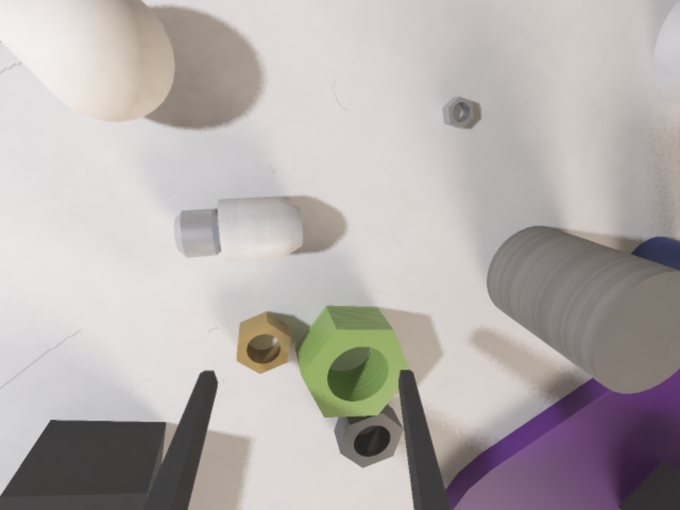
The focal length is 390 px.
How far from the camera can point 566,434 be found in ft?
0.70

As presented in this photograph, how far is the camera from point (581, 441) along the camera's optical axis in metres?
0.22

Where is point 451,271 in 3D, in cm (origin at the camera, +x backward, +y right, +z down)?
(-16.8, 4.8, 0.7)

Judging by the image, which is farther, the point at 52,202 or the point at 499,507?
the point at 499,507

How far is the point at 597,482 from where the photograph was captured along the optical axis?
23.4 centimetres

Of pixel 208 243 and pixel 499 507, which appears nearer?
pixel 208 243

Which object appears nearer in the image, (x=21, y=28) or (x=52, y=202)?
(x=21, y=28)

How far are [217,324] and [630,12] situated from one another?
0.20 m

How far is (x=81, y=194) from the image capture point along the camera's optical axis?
0.13 metres

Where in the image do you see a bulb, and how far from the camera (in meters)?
(92, 53), 0.089 meters

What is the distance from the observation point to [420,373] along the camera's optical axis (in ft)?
0.60

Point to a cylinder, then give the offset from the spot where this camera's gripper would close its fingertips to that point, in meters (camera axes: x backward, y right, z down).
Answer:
(592,305), offset (0.005, 0.090, -0.024)

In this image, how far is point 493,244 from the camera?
16.9cm

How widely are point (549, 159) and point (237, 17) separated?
131 mm

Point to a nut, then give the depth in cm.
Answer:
(268, 355), 15.6 cm

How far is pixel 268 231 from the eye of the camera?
0.12 metres

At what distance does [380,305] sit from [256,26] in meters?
0.11

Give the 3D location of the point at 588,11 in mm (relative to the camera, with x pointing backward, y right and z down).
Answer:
(-147, 93, -92)

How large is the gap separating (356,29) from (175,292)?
0.11 m

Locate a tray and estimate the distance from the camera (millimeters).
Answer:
(576, 453), 221 millimeters

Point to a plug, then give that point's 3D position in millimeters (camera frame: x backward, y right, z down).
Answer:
(241, 230), at (-122, -31, -8)

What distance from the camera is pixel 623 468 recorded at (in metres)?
0.23
